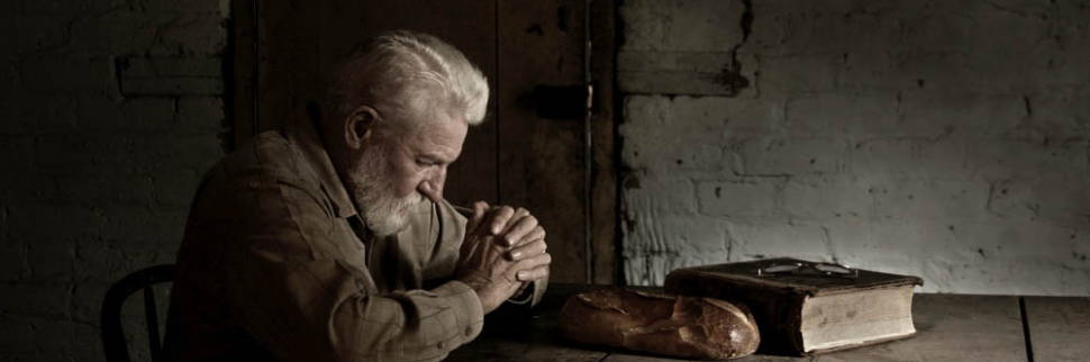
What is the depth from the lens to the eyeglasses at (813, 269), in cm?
192.5
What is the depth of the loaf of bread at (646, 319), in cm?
170.2
